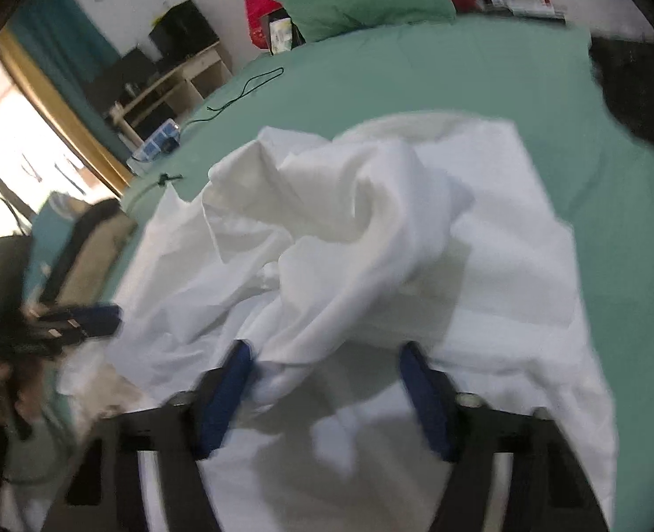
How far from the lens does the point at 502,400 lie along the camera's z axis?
0.289ft

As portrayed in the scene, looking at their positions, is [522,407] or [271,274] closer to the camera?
[522,407]

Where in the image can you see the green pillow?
[364,5]

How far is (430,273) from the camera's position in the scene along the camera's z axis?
5.17 inches

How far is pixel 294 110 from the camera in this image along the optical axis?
36.4 centimetres

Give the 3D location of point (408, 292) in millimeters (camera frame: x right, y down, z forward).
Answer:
(41, 13, 132)

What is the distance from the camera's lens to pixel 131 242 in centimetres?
36.9

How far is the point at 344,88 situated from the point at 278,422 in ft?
1.37

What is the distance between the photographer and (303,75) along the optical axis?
493 mm

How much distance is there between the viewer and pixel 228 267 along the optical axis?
0.19 m

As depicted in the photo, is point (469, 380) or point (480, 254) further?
point (480, 254)

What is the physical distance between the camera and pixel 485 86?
0.749ft

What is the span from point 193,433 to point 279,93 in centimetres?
56.9

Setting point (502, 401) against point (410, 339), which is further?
point (410, 339)

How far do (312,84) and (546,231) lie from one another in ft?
1.51

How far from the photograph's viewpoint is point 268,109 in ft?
1.38

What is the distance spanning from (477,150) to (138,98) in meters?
1.69

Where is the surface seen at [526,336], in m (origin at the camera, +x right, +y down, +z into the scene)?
(0.091, 0.031, 0.096)
